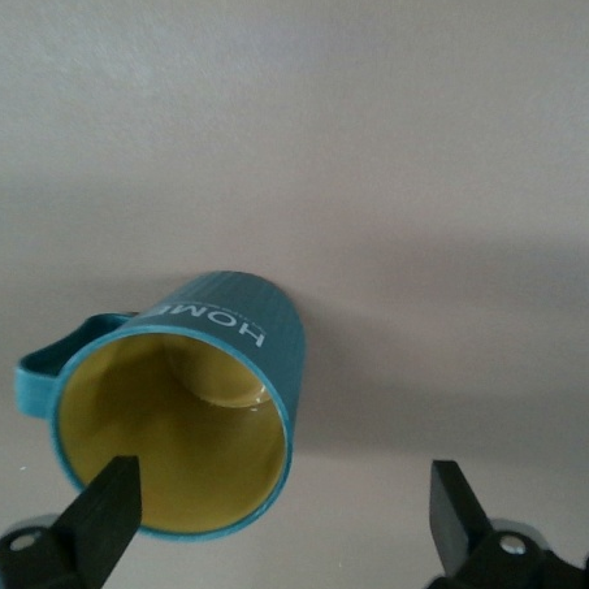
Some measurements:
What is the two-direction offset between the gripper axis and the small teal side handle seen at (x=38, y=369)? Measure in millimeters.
Left by 98 mm, up by 25 mm.

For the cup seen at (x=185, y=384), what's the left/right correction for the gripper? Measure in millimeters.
Left by 62 mm.

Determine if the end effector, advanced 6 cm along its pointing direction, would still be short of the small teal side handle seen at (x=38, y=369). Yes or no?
No.

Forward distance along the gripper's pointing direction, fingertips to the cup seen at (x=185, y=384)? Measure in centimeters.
Approximately 10.5 cm.

